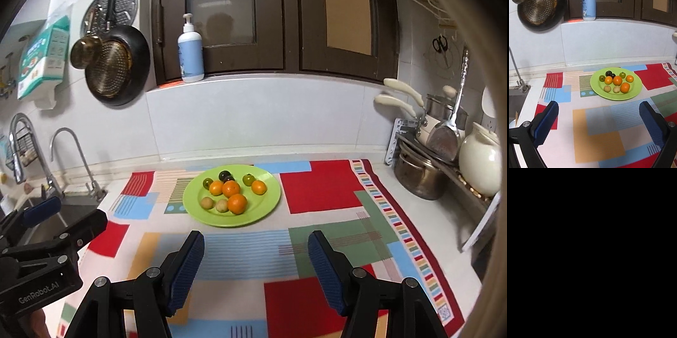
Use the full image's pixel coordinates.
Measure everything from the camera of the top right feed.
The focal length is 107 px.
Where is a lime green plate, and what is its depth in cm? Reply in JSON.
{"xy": [636, 92], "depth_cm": 38.5}
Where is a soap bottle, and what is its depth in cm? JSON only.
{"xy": [589, 5], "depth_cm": 38.3}
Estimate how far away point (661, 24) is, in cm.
52.9
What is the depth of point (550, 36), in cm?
41.8
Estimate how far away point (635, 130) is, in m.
0.266
